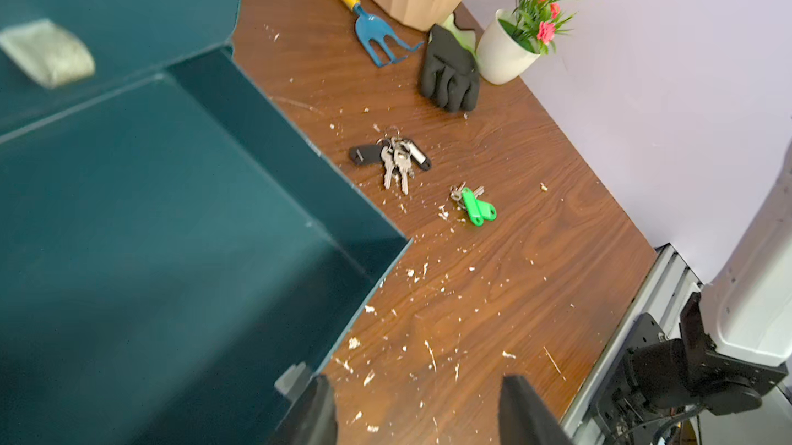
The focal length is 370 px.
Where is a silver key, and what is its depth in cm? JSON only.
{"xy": [386, 150], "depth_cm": 43.4}
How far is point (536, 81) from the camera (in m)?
0.721
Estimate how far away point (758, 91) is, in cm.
53.0
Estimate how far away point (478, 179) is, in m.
0.500
